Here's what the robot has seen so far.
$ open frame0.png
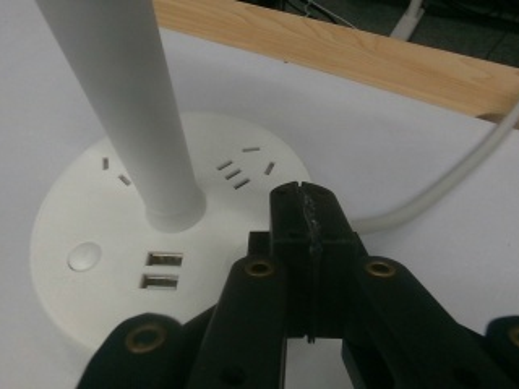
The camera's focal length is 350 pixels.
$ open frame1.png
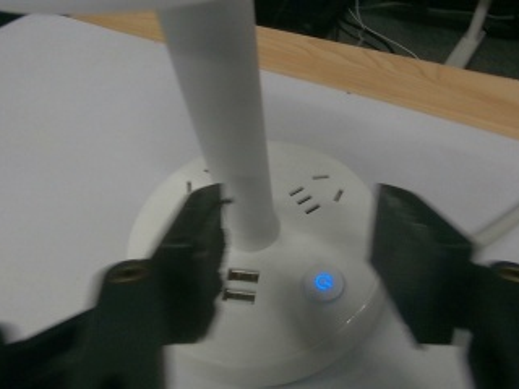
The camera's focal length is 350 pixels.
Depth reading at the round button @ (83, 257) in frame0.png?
5.2 inches

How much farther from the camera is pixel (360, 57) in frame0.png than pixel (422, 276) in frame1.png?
8.3 inches

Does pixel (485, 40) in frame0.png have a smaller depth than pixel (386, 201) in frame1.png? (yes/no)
no

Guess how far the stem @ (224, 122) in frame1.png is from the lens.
4.0 inches

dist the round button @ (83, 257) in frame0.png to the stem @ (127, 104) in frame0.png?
2.7 inches

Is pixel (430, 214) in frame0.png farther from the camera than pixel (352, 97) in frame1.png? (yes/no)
no

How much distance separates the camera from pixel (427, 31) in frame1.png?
59.7 inches

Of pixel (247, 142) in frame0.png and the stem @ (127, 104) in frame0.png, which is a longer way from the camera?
pixel (247, 142) in frame0.png

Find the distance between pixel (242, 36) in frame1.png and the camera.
3.3 inches

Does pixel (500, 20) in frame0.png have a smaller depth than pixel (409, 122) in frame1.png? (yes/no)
no

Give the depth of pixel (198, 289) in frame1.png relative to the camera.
2.9 inches

